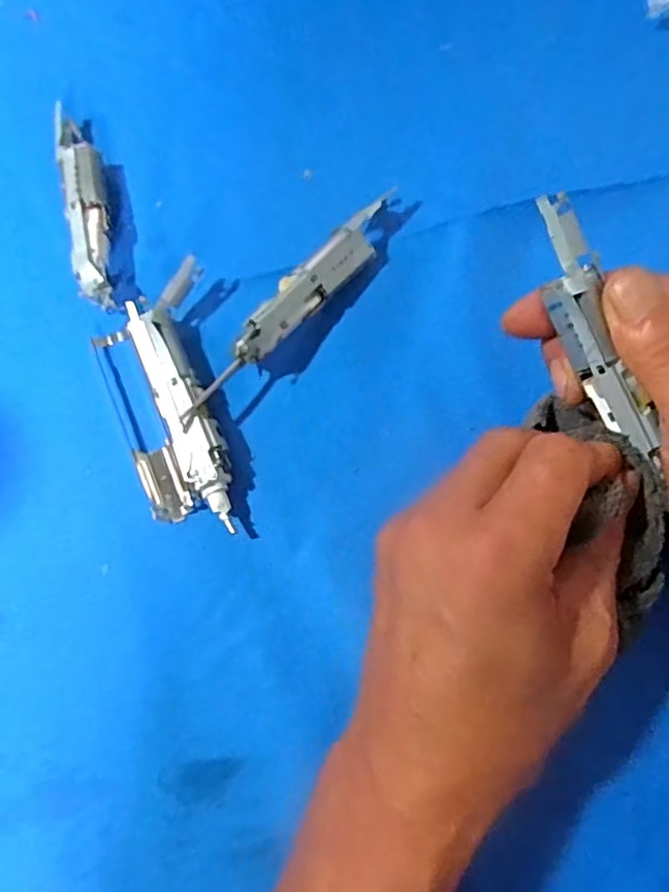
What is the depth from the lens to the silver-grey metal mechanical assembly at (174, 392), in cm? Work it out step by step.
Opposite edges: (126, 303), (197, 508)
Physical span parallel to the image plane ≈ 9.5 cm
Apparent span = sqrt((197 - 126)^2 + (508 - 303)^2) = 217 px
Focal length ≈ 650 px
Distance = focal length * physical span / apparent span = 650 * 9.5 / 217 = 28.5 cm
